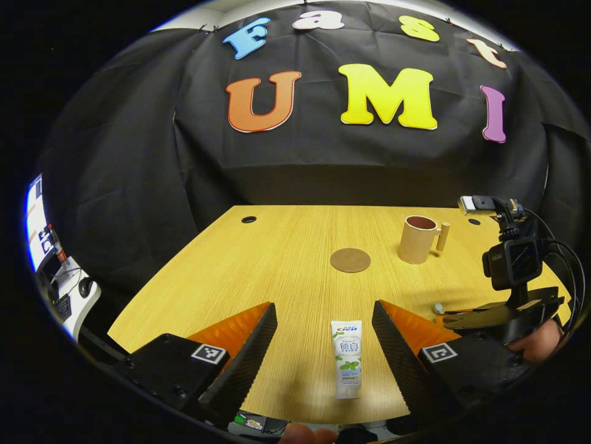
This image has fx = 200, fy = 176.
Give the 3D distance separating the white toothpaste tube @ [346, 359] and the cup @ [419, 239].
My estimate is 28.7 centimetres.
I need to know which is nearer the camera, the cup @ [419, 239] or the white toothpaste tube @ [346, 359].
Pretty sure it's the white toothpaste tube.
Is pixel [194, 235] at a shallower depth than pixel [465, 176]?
No
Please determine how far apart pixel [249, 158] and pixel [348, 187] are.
Just about 38.5 centimetres.
